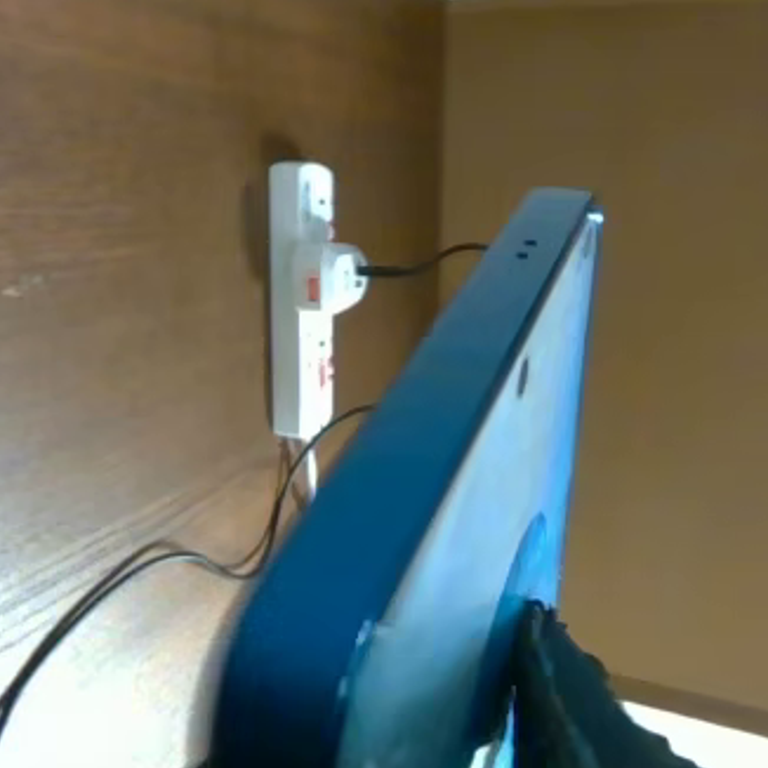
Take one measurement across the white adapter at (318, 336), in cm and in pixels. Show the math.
Real span ≈ 20.7 cm
Opposite edges: (318, 163), (318, 432)
Apparent span = 432 - 163 = 269 px
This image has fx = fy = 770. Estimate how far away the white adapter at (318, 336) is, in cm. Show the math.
Depth = focal length · real span / apparent span = 770 · 20.7 / 269 = 59.3 cm
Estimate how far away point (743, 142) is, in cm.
80.5
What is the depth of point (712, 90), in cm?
80.4
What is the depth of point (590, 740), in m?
0.064
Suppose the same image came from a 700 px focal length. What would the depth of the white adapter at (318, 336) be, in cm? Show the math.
Depth = focal length · real span / apparent span = 700 · 20.7 / 269 = 53.9 cm
